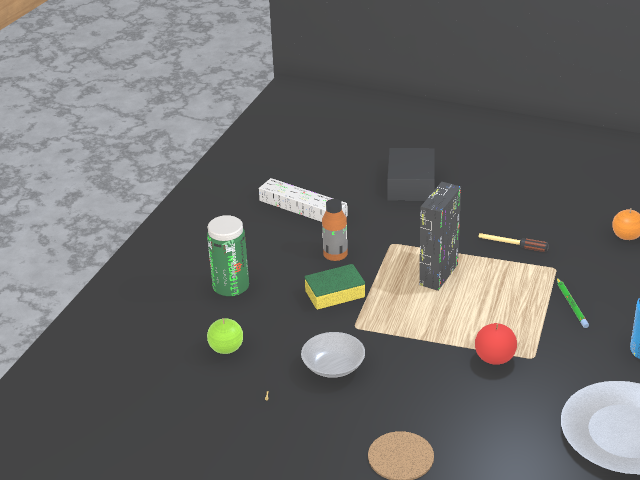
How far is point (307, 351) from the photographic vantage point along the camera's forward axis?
81.32 inches

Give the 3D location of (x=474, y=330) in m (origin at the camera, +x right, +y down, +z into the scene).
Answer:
(0.275, 0.161, 2.127)

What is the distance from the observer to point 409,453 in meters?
1.885

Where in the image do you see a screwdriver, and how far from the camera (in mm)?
(522,242), 2311 mm

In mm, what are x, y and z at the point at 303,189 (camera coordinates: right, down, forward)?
(-34, -104, 2458)

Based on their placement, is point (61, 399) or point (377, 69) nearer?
point (61, 399)

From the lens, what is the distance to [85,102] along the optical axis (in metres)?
4.151

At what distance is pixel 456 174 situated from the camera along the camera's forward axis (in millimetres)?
2544

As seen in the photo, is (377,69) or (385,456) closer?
(385,456)

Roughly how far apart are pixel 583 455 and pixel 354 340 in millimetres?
443

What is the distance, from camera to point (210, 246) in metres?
2.174

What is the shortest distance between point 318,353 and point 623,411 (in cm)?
52.1

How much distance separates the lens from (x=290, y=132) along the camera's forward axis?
2.710 meters

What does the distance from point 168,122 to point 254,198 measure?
159.7cm

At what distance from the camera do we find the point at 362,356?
203.9cm

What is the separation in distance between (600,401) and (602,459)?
13.5 centimetres

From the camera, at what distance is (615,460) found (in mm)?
1849

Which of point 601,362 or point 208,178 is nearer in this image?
point 601,362

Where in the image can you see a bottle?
(334,231)
